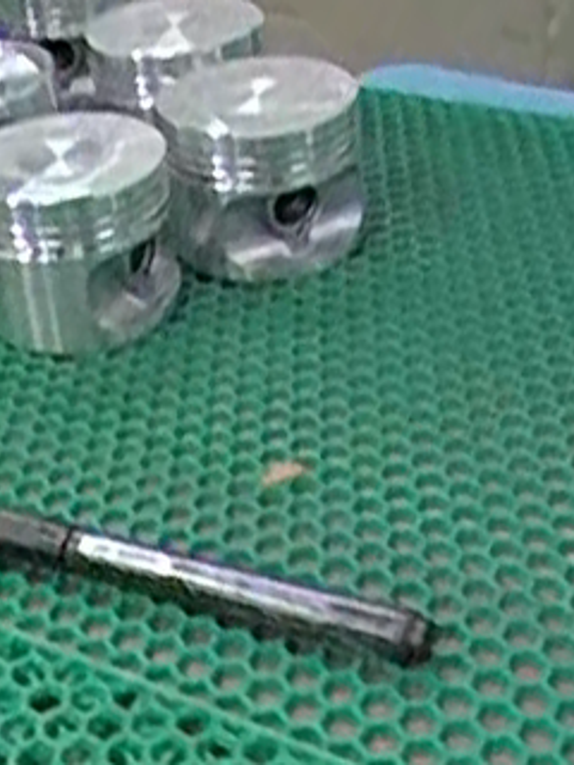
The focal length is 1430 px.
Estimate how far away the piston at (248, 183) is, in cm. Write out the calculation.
Edge pixels: (259, 56), (259, 283)
True size ≈ 9.5 cm
Size in the image = 283 - 56 = 227 px
Distance = focal length × true size / size in the image = 1430 × 9.5 / 227 = 59.8 cm
